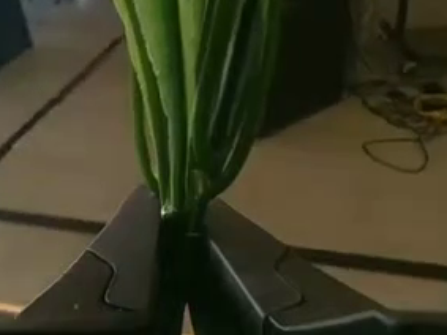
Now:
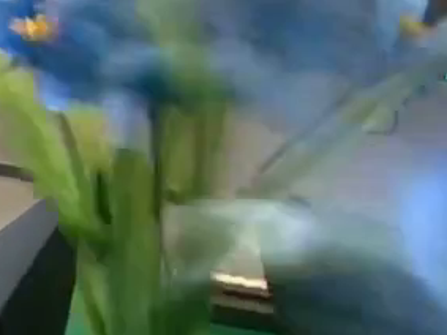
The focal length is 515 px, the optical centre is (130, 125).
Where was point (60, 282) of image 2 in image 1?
on the gripper
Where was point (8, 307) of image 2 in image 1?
on the gripper
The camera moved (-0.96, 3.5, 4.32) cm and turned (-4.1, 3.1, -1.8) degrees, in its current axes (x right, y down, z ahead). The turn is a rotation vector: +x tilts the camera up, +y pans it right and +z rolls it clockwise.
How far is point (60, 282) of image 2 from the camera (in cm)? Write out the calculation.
In image 1: it moves with the camera, so can't triangulate
Depth by eye ≈ 8.6 cm
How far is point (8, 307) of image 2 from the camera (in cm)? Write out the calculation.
In image 1: it moves with the camera, so can't triangulate
Depth by eye ≈ 6.0 cm
